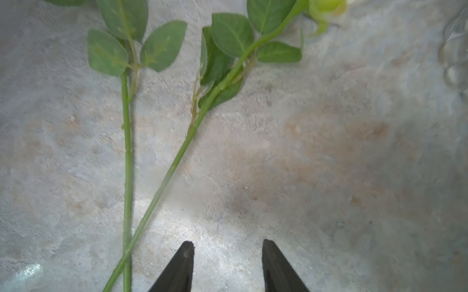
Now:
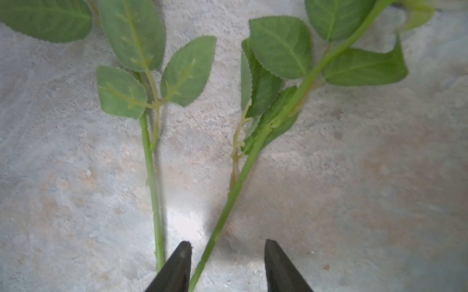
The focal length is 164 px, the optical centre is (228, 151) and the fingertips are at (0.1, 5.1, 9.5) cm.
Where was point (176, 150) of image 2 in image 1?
[148, 105]
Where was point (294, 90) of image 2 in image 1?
[236, 64]
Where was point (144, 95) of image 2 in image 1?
[126, 57]
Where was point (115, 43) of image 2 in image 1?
[105, 13]
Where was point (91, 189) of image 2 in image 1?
[73, 132]
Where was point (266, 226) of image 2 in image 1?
[214, 167]
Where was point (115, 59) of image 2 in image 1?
[104, 27]
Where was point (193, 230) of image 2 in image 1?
[158, 168]
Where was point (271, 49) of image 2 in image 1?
[224, 35]
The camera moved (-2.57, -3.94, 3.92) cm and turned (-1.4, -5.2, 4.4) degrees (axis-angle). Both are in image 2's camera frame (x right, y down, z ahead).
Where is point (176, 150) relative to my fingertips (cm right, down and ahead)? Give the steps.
Same point in image 1: (148, 105)
Lens distortion: small, but non-square pixels can throw off triangulation
Depth ≈ 12.5 cm
Right of the camera = (x - centre x) × depth / focal length = (176 - 228) × 12.5 / 164 = -4.0 cm
Down from the camera = (y - centre y) × depth / focal length = (150 - 151) × 12.5 / 164 = -0.1 cm
Offset = (right, down, depth) - fingertips = (-4.0, -0.1, 12.5) - (0.1, 5.1, 9.5) = (-4.1, -5.2, 3.0) cm
Between the fingers? no
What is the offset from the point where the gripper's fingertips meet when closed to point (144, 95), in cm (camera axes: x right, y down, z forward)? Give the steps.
Same point in image 1: (126, 57)
Lens distortion: small, but non-square pixels can throw off triangulation
Depth ≈ 11.8 cm
Right of the camera ≈ -6.1 cm
Down from the camera ≈ -3.8 cm
Offset = (right, down, depth) - fingertips = (-6.1, -3.8, 11.8) - (0.1, 5.1, 9.5) = (-6.2, -8.9, 2.3) cm
Between the fingers? no
